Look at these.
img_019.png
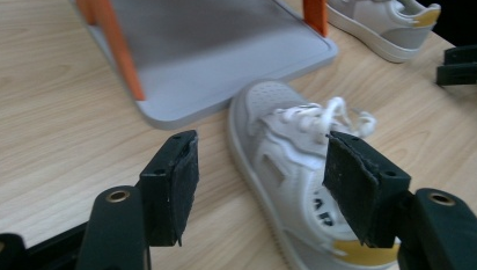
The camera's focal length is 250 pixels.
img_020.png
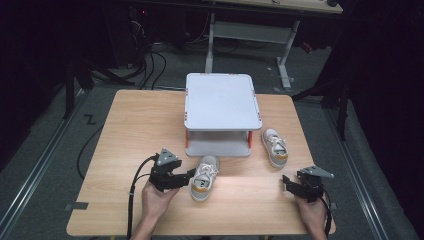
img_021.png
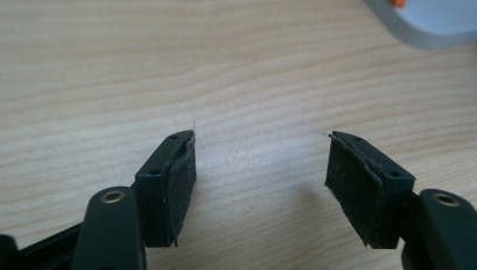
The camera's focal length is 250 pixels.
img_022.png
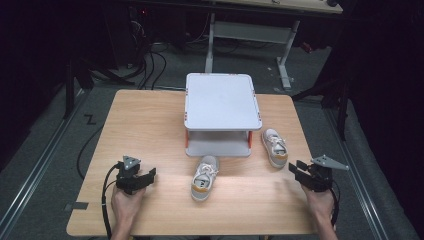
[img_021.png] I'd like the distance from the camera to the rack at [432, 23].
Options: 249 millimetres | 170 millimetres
170 millimetres
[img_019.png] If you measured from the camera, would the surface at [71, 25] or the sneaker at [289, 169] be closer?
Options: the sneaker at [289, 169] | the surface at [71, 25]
the sneaker at [289, 169]
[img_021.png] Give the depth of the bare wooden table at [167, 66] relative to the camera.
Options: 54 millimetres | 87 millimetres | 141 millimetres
141 millimetres
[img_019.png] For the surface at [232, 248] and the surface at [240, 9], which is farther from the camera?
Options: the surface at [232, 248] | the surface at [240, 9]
the surface at [240, 9]
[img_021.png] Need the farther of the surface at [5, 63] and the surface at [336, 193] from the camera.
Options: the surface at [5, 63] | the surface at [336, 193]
the surface at [5, 63]
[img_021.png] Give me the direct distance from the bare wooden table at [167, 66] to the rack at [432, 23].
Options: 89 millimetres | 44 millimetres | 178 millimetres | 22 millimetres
178 millimetres
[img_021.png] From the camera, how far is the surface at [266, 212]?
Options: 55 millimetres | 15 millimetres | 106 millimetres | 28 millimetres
106 millimetres
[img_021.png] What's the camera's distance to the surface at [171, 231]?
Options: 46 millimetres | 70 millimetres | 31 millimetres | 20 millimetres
70 millimetres
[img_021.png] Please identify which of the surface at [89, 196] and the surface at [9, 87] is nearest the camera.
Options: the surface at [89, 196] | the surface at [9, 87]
the surface at [89, 196]
